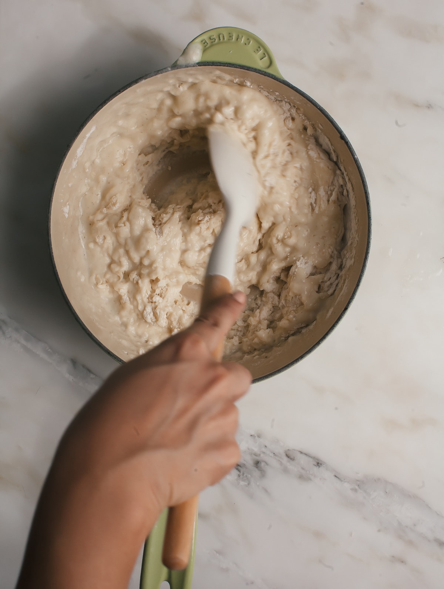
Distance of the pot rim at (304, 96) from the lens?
39.3 cm
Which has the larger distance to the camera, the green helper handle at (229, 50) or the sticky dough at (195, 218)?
The sticky dough
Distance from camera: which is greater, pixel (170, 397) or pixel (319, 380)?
Pixel (319, 380)
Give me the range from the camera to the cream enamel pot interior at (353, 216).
44.5 cm
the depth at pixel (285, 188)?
46.3 cm
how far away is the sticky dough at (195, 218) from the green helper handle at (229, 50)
13.2 cm
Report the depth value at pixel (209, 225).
48.0 cm
